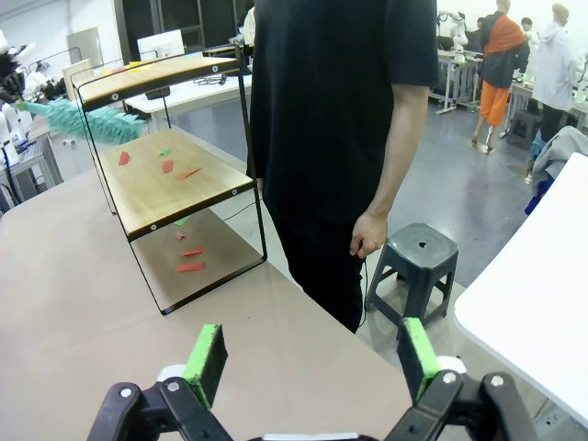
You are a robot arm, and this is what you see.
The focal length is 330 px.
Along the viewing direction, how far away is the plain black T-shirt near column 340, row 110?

51.6 cm

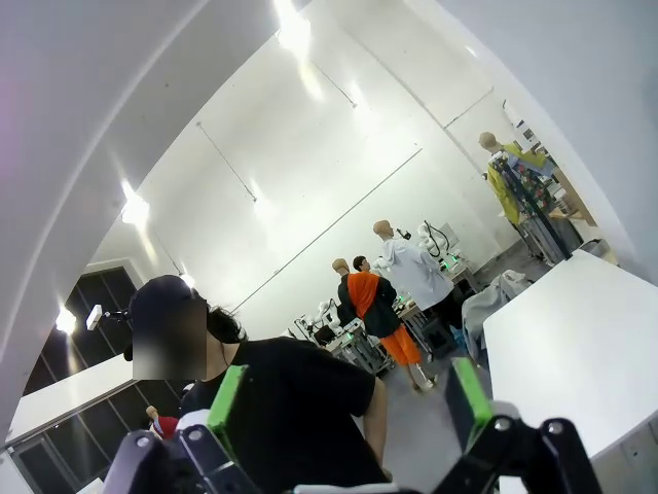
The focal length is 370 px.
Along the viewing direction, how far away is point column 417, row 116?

560.1 cm

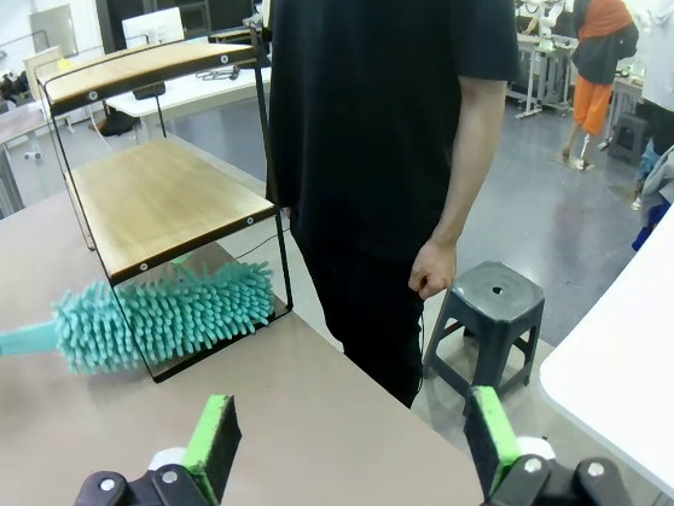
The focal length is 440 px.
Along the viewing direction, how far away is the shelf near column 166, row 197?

53.4 cm

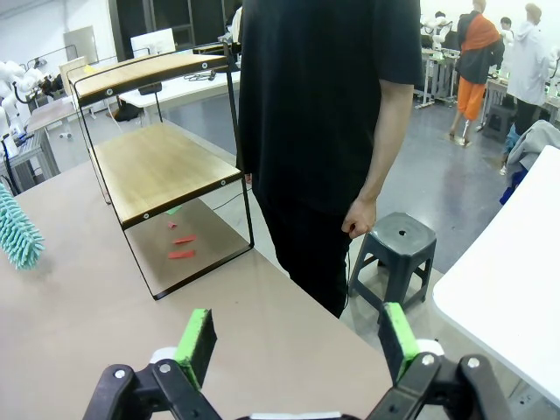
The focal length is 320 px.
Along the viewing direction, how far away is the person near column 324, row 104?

51.6 cm

